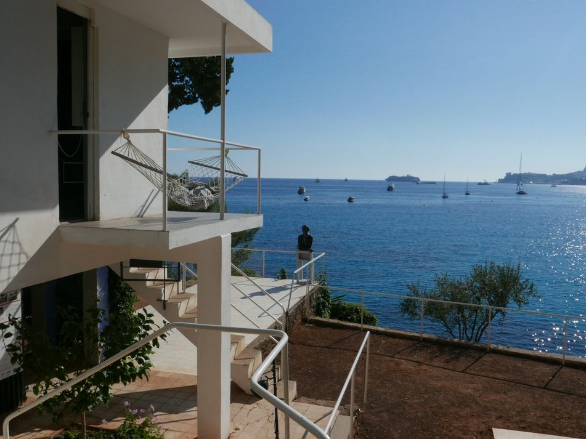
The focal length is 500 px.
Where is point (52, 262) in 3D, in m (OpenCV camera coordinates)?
(-2.47, 0.44, 5.10)

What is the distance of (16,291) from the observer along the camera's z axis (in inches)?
273

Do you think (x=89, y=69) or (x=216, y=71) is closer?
(x=89, y=69)

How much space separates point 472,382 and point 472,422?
1.79 meters

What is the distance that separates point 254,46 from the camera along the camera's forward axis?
7.49 meters

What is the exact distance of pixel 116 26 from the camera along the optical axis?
6.13 meters

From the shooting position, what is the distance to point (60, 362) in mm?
5070

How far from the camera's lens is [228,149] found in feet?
22.9

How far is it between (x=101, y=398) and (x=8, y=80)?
10.5 feet

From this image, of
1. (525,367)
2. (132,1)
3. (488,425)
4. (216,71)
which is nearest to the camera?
(132,1)

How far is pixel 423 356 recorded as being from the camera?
1081cm

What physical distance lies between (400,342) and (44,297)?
25.0ft

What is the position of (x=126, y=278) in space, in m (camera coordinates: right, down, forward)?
(-2.77, 0.98, 8.23)

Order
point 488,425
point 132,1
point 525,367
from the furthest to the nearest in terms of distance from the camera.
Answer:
point 525,367 → point 488,425 → point 132,1

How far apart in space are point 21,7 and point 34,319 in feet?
20.2

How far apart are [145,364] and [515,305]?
858 inches

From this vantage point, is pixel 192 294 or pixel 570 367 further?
pixel 570 367

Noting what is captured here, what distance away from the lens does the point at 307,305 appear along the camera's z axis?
13.1m

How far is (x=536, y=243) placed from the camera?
65393 millimetres

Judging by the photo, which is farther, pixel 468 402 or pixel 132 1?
pixel 468 402

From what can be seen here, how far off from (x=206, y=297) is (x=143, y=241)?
1.86 metres

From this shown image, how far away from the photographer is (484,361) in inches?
417

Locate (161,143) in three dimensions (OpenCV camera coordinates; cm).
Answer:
(-189, -110, 715)
